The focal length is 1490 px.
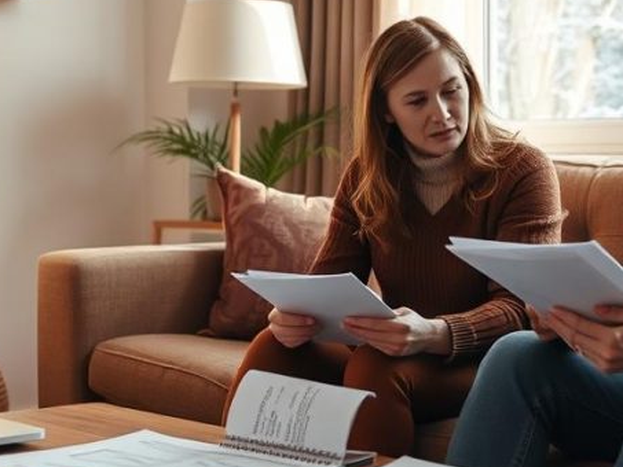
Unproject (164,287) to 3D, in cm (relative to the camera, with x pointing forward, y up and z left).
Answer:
(339, -12, 34)

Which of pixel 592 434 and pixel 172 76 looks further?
pixel 172 76

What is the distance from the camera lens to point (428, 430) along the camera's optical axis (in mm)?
2360

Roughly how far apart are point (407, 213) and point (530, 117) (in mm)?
1593

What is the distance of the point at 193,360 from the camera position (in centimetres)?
299

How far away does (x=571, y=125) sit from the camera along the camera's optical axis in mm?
3974

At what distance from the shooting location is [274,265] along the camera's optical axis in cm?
330

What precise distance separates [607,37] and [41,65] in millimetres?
1660

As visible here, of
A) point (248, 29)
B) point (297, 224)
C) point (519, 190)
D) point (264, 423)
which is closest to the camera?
point (264, 423)

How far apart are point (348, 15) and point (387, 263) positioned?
1.81m

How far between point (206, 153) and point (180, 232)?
306 millimetres

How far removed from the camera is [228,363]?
9.62 feet

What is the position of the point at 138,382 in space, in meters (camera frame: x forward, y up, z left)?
(3.07, -0.31, 0.36)

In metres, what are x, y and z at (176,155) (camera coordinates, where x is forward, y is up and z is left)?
(4.48, 0.23, 0.41)

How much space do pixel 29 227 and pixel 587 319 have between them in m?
2.80

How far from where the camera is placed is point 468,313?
240 centimetres

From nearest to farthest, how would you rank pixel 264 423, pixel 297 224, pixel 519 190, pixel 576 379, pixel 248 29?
1. pixel 264 423
2. pixel 576 379
3. pixel 519 190
4. pixel 297 224
5. pixel 248 29

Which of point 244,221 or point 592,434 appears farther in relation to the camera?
point 244,221

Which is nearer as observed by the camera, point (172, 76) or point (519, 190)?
point (519, 190)

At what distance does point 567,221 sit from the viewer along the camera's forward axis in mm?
2981

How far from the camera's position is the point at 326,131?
4397 mm

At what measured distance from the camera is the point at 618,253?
112 inches

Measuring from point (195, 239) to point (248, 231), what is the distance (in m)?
1.12
